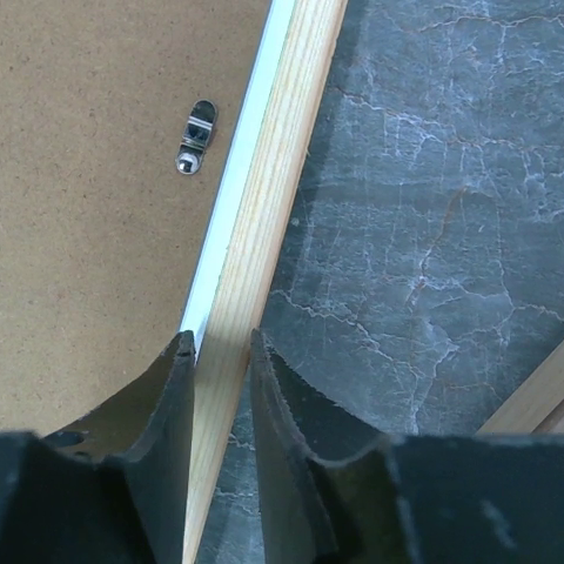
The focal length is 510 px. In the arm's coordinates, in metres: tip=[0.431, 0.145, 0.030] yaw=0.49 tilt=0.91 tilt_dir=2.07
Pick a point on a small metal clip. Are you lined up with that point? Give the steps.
Small metal clip: at (196, 138)
Going straight down, the gripper lands at: (222, 342)
Gap right in the picture ≈ -0.009 m
Gap up in the picture ≈ 0.065 m
Picture right, in the arm's axes = (cos(yaw), sin(yaw)) = (cos(0.49), sin(0.49)) = (0.882, 0.471)
Picture up, in the arm's axes = (-sin(yaw), cos(yaw)) = (-0.471, 0.882)
Move = gap right × picture right + gap up × picture up = -0.009 × (0.882, 0.471) + 0.065 × (-0.471, 0.882) = (-0.039, 0.053) m
New position = tip + move = (0.431, 0.145) + (-0.039, 0.053) = (0.392, 0.198) m
Distance to move = √((-0.039)² + 0.053²) = 0.066 m
Lined up (within 0.02 m)? 0.066 ≥ 0.02, so no
